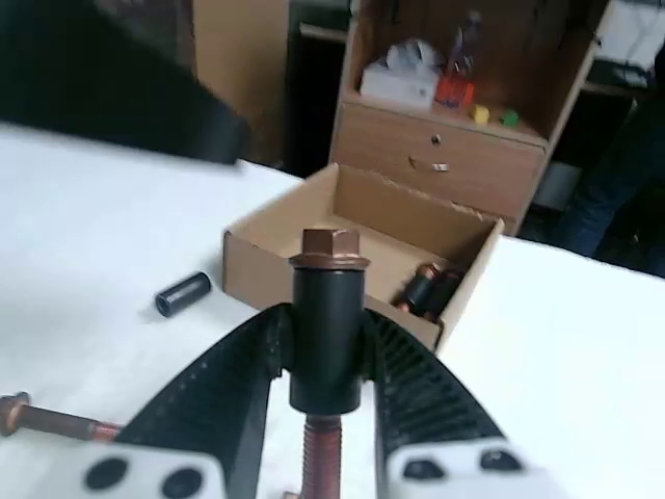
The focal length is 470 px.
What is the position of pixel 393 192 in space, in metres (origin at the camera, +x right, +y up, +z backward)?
(0.044, 0.049, -0.403)

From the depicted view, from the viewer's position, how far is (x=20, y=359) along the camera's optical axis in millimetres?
253

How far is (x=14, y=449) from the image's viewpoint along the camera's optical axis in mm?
211

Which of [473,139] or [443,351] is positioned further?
[473,139]

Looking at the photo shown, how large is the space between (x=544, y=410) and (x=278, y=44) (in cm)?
135.1

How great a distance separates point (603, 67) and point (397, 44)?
62.9 centimetres

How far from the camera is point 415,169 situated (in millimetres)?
1201

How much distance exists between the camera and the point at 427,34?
1249mm

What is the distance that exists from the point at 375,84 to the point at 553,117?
430 millimetres

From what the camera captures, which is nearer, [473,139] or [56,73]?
[56,73]

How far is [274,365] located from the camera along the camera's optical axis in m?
0.118

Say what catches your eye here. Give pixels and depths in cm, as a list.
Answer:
- black sleeve (324, 344): 12.5 cm
- copper bolt (330, 246): 12.6 cm

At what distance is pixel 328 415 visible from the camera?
126mm

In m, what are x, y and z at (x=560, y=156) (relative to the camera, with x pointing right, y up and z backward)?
(0.751, 0.321, -1.616)

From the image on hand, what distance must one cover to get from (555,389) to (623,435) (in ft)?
0.138

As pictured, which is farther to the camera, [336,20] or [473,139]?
[336,20]

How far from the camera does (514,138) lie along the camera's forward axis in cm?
107.3

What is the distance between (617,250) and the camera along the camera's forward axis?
1.419 meters
